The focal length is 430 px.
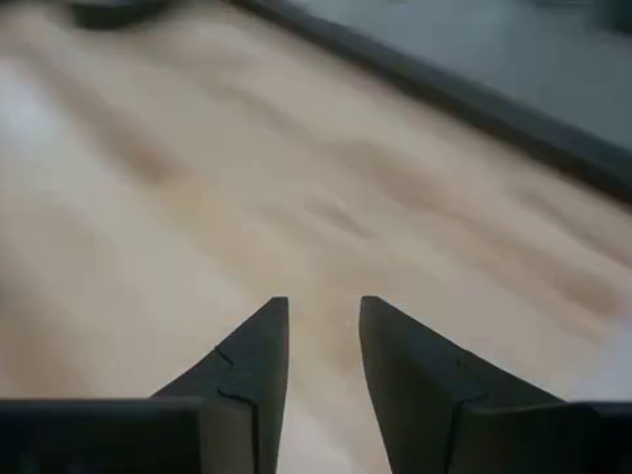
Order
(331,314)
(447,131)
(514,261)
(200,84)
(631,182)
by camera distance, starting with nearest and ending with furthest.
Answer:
(331,314)
(514,261)
(631,182)
(447,131)
(200,84)

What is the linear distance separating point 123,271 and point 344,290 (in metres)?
0.13

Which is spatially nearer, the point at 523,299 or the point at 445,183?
the point at 523,299

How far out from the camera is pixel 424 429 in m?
0.07

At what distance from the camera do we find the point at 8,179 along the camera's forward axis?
0.967ft

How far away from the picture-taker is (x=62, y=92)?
362 millimetres

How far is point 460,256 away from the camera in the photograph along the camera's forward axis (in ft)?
0.89

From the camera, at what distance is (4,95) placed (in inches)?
14.11

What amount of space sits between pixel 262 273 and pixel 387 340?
175mm

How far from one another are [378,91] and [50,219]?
0.28 metres

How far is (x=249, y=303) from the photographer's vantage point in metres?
0.24

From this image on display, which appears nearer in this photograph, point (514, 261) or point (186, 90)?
point (514, 261)

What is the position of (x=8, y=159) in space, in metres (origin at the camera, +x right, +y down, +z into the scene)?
(-0.233, -0.058, 0.307)

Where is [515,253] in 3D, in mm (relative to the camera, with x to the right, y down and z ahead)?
(122, 10, 273)

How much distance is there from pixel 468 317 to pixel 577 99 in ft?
0.85

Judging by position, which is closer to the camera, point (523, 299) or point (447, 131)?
point (523, 299)

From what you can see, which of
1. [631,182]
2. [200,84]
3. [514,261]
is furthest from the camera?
[200,84]

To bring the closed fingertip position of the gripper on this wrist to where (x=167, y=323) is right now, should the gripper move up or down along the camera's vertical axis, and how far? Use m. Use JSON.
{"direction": "down", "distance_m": 0.029}

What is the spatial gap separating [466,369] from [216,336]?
180 mm

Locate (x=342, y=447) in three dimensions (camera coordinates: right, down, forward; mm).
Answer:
(12, 97, 199)

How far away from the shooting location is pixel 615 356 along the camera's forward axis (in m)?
0.23

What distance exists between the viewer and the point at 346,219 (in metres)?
0.28

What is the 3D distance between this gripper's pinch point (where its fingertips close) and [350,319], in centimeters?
13.4

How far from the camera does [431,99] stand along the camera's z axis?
0.36 metres

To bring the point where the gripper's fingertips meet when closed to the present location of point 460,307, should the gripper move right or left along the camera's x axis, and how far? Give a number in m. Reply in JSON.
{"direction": "right", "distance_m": 0.078}

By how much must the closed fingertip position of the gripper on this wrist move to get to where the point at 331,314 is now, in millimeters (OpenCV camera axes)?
(6, 24, 131)

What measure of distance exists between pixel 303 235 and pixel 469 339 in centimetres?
11.3
